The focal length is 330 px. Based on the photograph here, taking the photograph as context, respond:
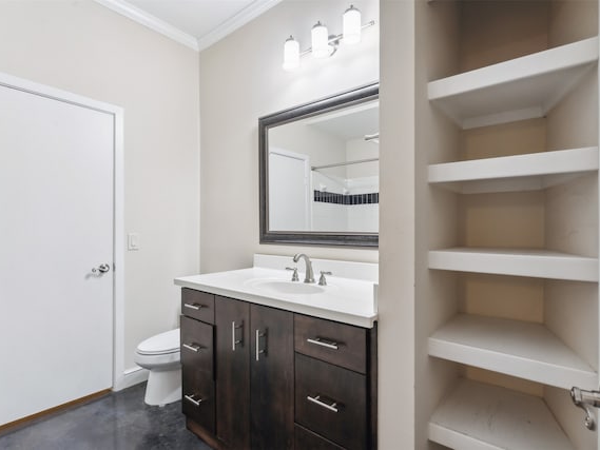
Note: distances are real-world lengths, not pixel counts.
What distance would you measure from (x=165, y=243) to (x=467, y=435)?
225 cm

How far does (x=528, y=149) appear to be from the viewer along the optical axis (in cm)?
120

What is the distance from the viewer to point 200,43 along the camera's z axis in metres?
2.70

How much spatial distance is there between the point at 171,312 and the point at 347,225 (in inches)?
64.8

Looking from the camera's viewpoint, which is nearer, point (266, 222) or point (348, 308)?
point (348, 308)

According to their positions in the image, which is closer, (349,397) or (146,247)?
(349,397)

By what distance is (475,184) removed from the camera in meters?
1.24

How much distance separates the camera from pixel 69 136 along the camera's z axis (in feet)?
6.69

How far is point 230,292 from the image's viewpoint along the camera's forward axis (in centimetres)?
152

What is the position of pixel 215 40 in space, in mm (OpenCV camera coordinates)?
(-673, -1471, 2587)

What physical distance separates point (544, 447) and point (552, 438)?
65 millimetres

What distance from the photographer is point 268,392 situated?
1392 millimetres

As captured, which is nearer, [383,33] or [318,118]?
[383,33]

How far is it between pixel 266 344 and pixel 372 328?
20.3 inches

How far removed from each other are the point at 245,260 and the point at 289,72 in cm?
133

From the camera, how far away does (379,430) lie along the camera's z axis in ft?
3.59

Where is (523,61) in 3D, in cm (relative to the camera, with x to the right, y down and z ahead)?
(60, -44, 89)

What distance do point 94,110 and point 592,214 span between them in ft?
8.50

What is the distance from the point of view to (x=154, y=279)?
8.13 feet

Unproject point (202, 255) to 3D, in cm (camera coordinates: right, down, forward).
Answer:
(-82, 26, 274)

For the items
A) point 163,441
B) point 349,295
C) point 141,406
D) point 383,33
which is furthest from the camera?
point 141,406

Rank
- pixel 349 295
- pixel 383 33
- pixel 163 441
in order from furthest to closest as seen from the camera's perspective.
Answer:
pixel 163 441
pixel 349 295
pixel 383 33

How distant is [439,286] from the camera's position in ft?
3.78
